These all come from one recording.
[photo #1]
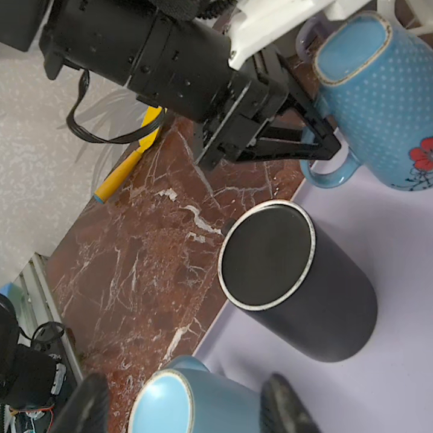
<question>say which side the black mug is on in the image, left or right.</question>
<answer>right</answer>
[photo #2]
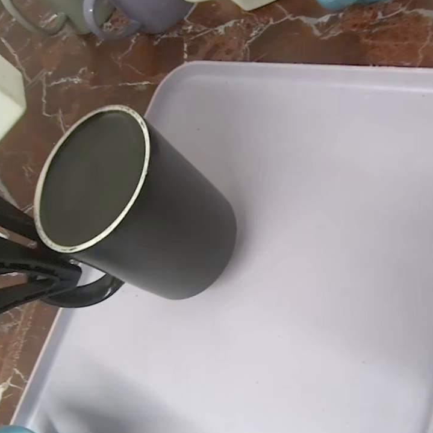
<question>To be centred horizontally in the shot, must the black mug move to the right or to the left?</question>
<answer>right</answer>
